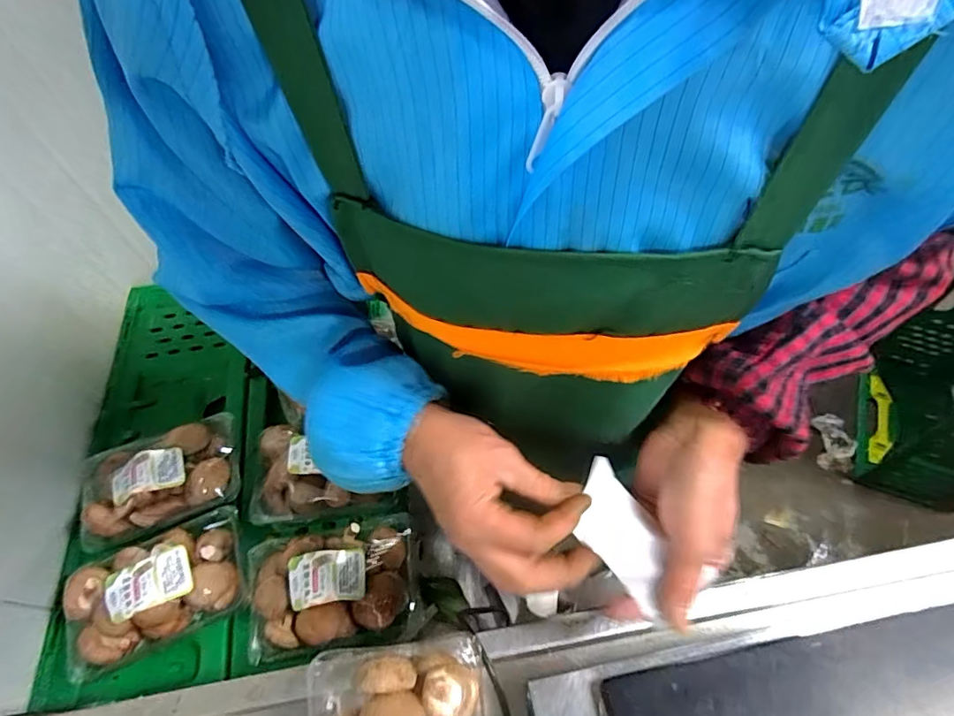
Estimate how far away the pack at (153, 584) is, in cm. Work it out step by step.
Edges: (65, 631), (240, 558)
True size ≈ 20.6 cm
Size in the image = √((240 - 65)² + (631 - 558)²) = 190 px
Focal length ≈ 520 px
Distance from the camera = focal length × true size / size in the image = 520 × 20.6 / 190 = 56.4 cm
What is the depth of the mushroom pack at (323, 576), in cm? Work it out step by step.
Edges: (249, 607), (414, 576)
True size ≈ 18.0 cm
Size in the image = √((414 - 249)² + (607 - 576)²) = 168 px
Distance from the camera = focal length × true size / size in the image = 520 × 18.0 / 168 = 55.7 cm
